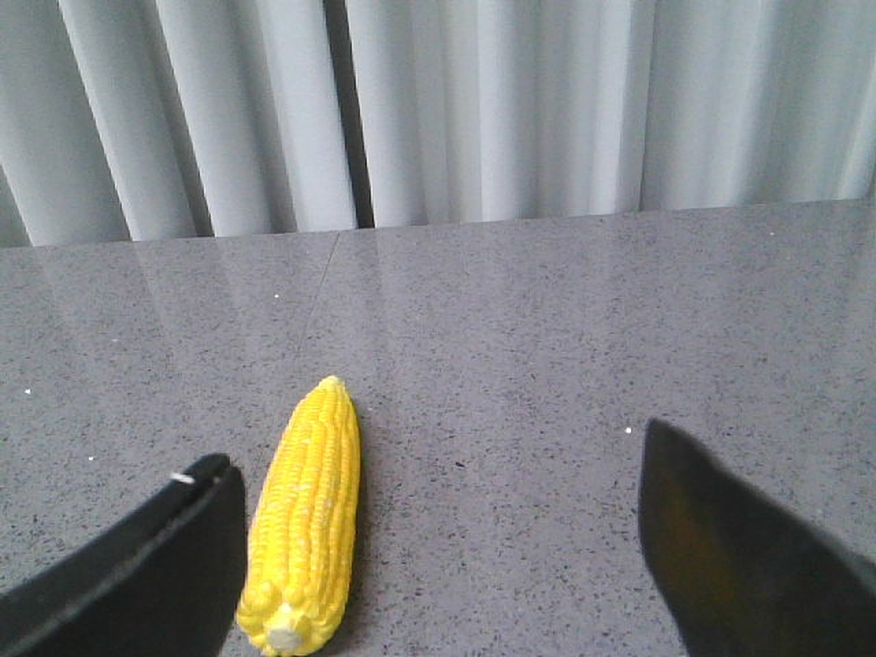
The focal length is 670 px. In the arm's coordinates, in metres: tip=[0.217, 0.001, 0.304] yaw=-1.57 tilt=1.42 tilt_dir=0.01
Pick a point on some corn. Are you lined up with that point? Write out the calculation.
Corn: pixel (303, 533)
Spot straight below the gripper: below the image
Gap right in the image ≈ -0.078 m
Gap up in the image ≈ 0.128 m
Image right, in the arm's axes = (cos(yaw), sin(yaw)) = (cos(-1.57), sin(-1.57)) = (0.001, -1.000)
Image up, in the arm's axes = (-sin(yaw), cos(yaw)) = (1.000, 0.001)
Move = gap right · image right + gap up · image up = -0.078 · (0.001, -1.000) + 0.128 · (1.000, 0.001) = (0.128, 0.078) m
Goal = tip + move = (0.217, 0.001) + (0.128, 0.078) = (0.345, 0.079) m
Distance to move = √(0.128² + 0.078²) = 0.150 m
Lined up (within 0.02 m)? 0.150 ≥ 0.02, so no
